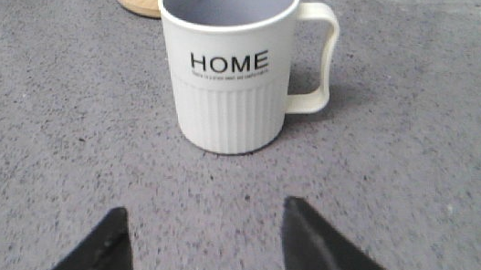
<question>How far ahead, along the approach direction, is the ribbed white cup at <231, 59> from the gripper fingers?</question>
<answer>14.7 centimeters</answer>
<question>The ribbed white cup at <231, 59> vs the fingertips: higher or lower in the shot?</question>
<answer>higher</answer>
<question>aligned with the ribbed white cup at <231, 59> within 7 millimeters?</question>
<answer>nope</answer>
